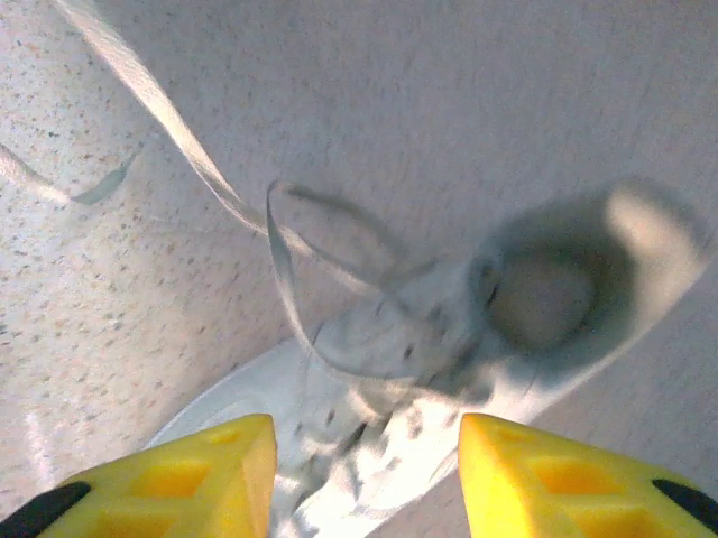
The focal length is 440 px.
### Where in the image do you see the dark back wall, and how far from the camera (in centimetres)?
This image doesn't seem to have a dark back wall in it.

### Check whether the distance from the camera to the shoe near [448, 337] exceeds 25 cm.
no

